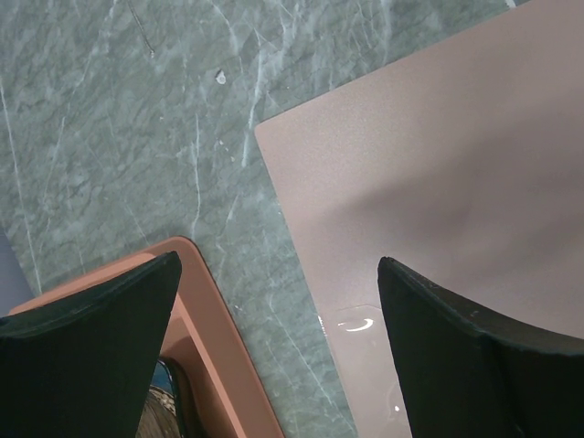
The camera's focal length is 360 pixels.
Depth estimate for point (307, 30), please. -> 0.239 meters
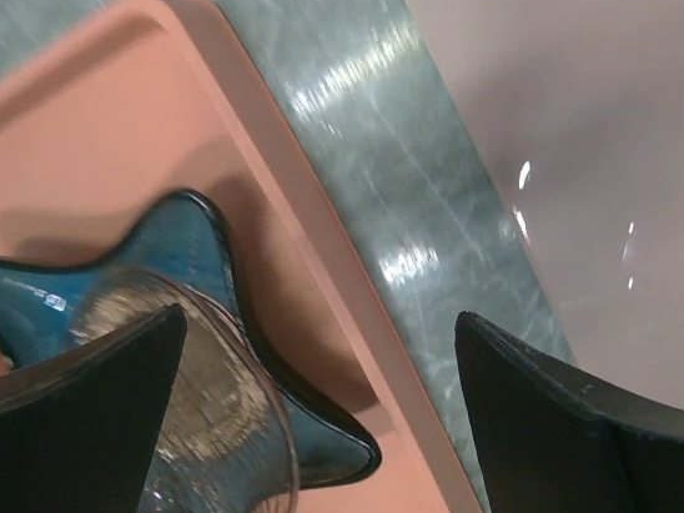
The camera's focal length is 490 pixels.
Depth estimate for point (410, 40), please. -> 0.207 meters
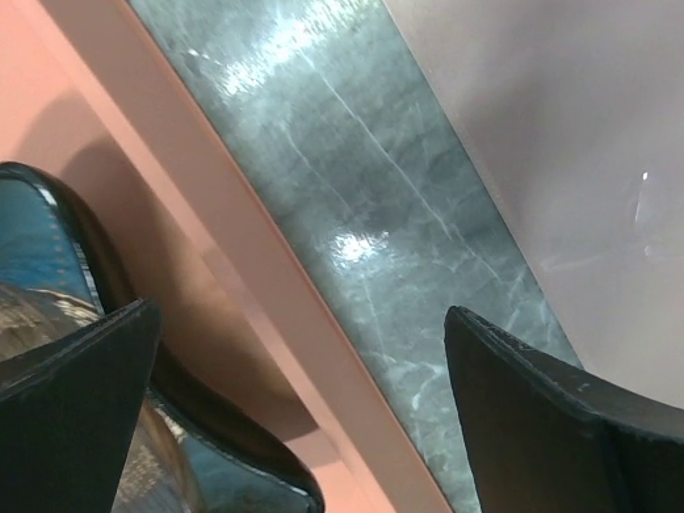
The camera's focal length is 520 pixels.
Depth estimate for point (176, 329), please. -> 0.196 meters
